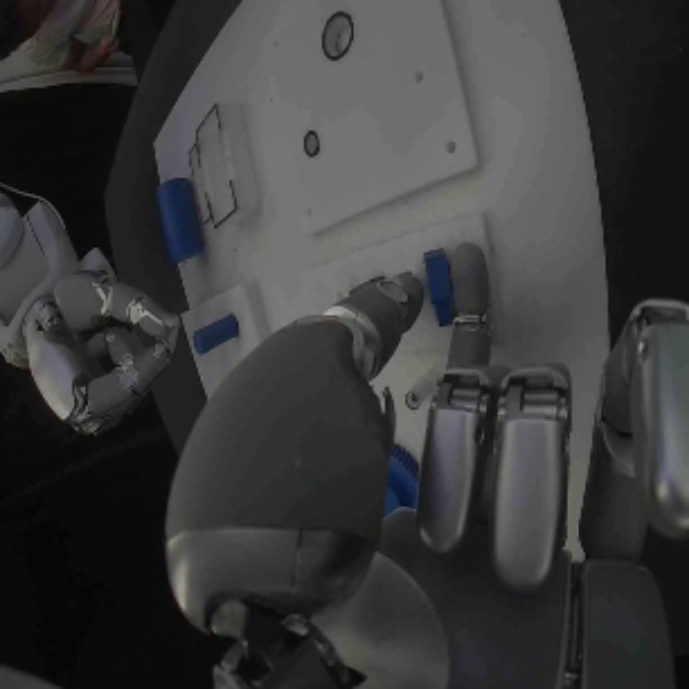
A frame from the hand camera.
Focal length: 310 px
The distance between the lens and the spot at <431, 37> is 4.1 inches.
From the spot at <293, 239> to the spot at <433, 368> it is 4.4 inches.
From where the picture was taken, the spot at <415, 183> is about 5.1 inches away.
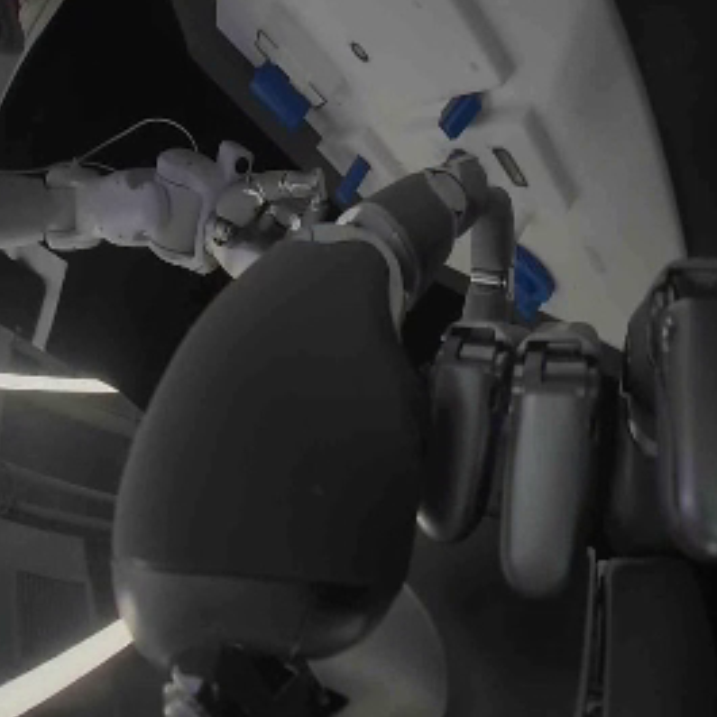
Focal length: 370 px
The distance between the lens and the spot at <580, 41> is 3.3 inches.
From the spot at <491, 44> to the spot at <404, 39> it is 1.8 inches.
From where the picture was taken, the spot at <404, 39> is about 5.4 inches away.
